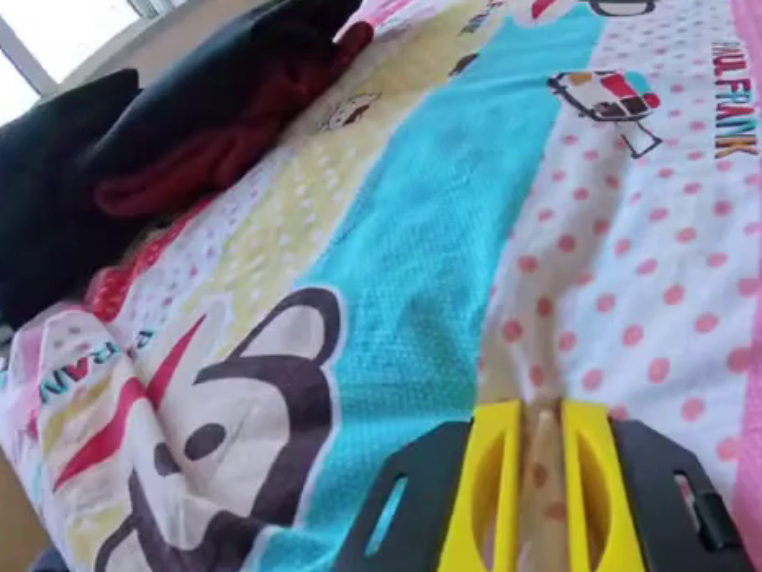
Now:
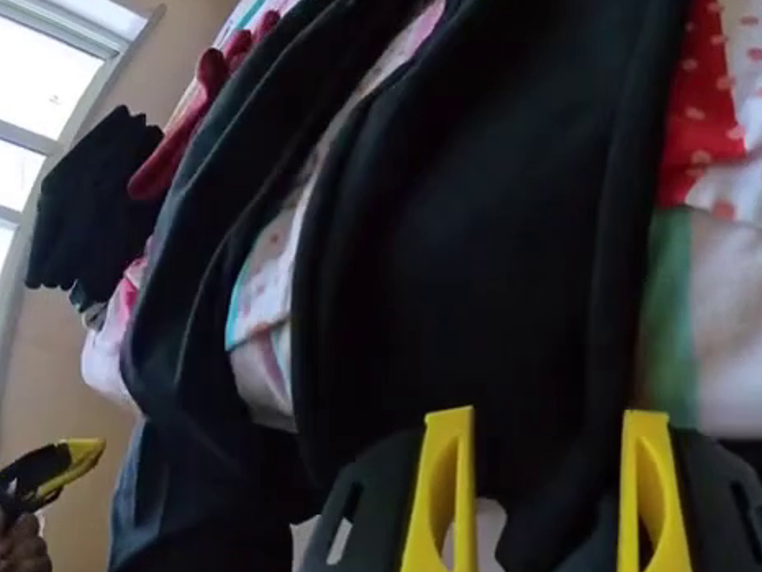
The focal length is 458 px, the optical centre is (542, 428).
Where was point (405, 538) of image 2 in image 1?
moved
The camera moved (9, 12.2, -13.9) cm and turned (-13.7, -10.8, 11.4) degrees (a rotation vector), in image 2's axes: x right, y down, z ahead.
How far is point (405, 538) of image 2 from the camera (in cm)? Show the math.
Match in image 1: it moved, so can't triangulate
Estimated depth ~ 8.2 cm
